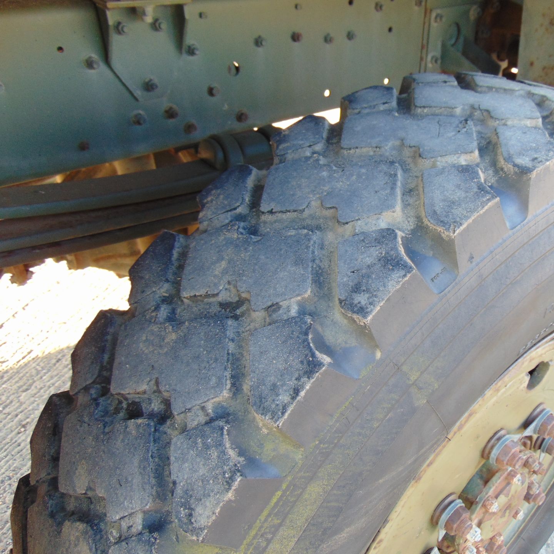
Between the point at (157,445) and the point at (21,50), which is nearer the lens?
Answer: The point at (157,445) is closer.
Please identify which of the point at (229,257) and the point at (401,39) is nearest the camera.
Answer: Looks like the point at (229,257).
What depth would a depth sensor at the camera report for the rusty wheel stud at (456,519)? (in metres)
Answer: 0.879 meters, roughly.
